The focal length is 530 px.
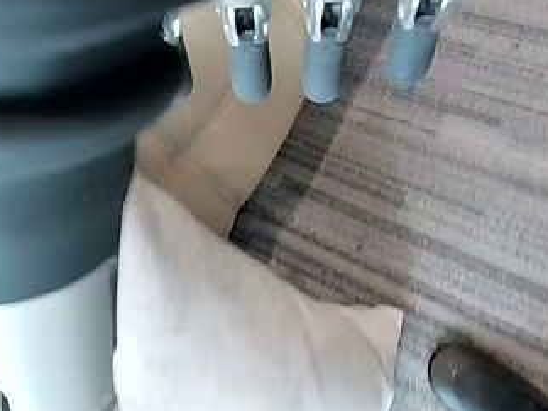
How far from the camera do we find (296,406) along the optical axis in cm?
36.2

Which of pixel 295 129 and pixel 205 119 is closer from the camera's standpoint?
pixel 205 119

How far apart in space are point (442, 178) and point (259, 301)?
34.6 centimetres

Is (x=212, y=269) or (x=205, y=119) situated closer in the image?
(x=212, y=269)

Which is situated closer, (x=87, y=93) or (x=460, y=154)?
(x=87, y=93)

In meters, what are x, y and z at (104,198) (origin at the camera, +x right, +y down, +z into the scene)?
(-0.026, -0.001, 0.078)

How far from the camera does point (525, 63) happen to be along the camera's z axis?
62.5 cm

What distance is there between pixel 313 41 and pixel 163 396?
8.17 inches

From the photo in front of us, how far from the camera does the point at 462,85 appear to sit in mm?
636

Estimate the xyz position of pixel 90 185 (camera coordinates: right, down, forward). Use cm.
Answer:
(-2.6, -0.3, 7.3)

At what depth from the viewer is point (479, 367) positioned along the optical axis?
20.86 inches

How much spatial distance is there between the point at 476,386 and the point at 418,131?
281 millimetres

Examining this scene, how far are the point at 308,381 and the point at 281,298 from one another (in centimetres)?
6.1

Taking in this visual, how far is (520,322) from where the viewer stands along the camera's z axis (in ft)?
1.843

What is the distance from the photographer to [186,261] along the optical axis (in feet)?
0.974

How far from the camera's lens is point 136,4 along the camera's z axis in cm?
5.7

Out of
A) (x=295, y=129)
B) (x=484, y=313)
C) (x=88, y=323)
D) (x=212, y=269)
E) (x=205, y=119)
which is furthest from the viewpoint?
(x=295, y=129)

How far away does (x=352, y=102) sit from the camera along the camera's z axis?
66.1 cm

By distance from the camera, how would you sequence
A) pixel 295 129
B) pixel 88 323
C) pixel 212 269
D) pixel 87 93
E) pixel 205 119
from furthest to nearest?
pixel 295 129 → pixel 205 119 → pixel 212 269 → pixel 88 323 → pixel 87 93

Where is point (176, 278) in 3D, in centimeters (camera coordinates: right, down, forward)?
(-5.4, 4.0, 29.0)

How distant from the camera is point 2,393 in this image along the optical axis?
8.7 centimetres
